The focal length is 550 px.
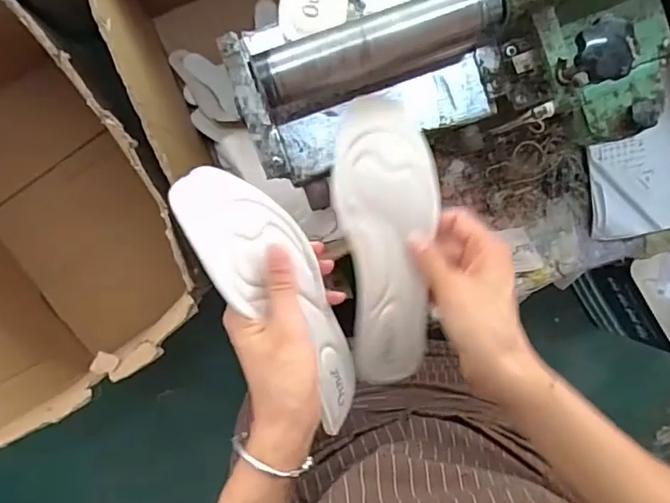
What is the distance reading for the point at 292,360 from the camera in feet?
1.112

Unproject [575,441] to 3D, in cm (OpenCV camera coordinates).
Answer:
(15.1, 11.9, 33.2)

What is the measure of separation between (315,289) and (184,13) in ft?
3.778

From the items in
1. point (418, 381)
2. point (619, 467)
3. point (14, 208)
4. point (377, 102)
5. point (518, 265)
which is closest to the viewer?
point (619, 467)

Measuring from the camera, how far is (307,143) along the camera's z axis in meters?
0.430

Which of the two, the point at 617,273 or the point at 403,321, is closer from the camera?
the point at 403,321

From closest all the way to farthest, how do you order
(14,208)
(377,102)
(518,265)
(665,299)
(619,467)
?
(619,467) → (377,102) → (518,265) → (665,299) → (14,208)

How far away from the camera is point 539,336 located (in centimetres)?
139.9

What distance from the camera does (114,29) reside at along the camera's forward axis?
0.830m

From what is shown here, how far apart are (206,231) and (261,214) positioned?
0.041 m

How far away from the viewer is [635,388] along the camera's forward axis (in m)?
1.369

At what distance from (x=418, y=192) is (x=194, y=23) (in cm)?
115.4

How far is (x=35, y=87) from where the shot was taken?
3.843 feet

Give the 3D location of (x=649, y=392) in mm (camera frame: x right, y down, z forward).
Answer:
(824, 368, 1372)

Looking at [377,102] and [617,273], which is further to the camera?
[617,273]

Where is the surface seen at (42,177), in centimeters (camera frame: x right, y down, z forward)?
(-64.1, -16.1, 129.3)

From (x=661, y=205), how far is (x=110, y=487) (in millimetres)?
1348

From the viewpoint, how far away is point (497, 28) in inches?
16.98

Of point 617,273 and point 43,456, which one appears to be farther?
point 43,456

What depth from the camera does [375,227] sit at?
15.95 inches

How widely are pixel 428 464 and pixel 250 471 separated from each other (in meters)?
0.108

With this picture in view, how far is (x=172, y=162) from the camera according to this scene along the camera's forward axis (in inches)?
33.36

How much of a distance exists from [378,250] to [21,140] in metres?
1.108
